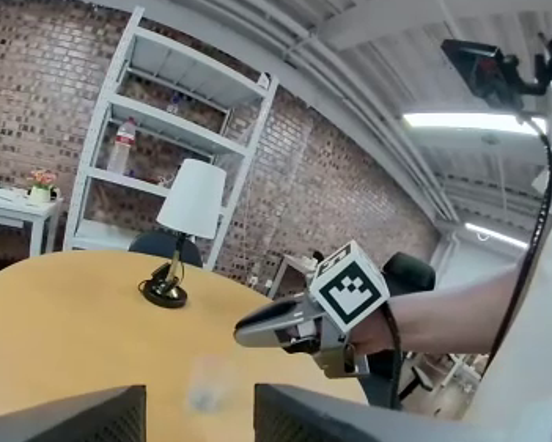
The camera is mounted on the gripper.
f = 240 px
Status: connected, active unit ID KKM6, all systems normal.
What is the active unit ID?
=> KKM6
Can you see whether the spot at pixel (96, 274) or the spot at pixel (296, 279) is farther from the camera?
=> spot at pixel (296, 279)
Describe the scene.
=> A yellowish round-edged table holds a lamp with a white shade and a faint, clear object near the gripper. On the right, an arm reaches in with a hand-held device carrying a black-and-white marker cube. Behind are a white shelving unit, a brick wall and a white ceiling with bright strip lights.
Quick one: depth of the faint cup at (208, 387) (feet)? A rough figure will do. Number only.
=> 1
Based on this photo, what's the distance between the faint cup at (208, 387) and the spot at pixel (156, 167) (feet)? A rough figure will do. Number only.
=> 6
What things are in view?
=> In view are a table, a lamp, a faint clear object, a white shelf with a bottle, a small white table with flowers, a marker cube on a hand-held device, an arm, dark chairs and ceiling lights.
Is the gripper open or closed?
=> The gripper at the bottom edge is open, with a wide gap between its fingers.
